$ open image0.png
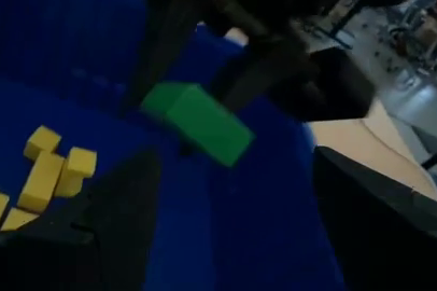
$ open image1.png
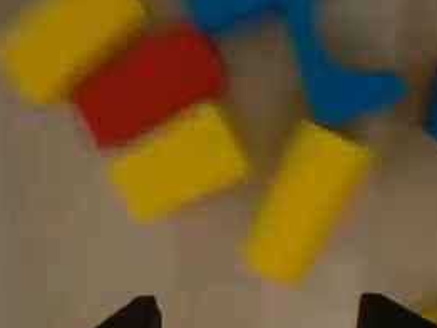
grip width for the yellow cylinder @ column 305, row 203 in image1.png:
29 mm
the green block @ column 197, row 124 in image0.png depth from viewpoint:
125 mm
